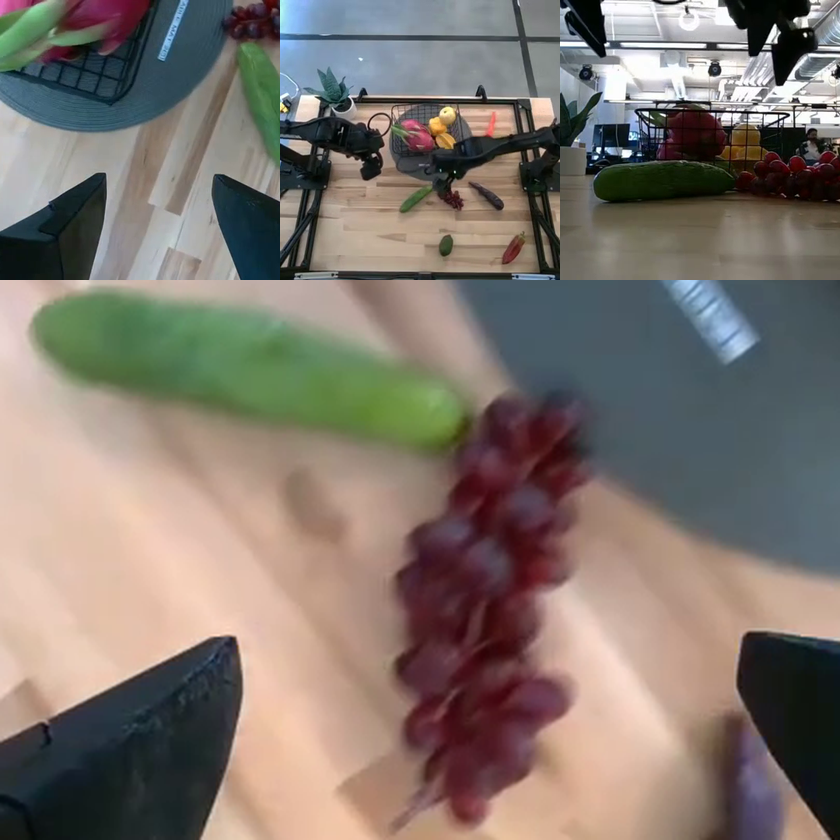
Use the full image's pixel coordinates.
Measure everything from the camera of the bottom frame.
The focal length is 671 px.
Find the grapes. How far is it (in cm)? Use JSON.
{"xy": [482, 629], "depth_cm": 23.8}
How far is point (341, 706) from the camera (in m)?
0.285
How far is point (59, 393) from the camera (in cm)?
28.1
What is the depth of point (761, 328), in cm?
23.7
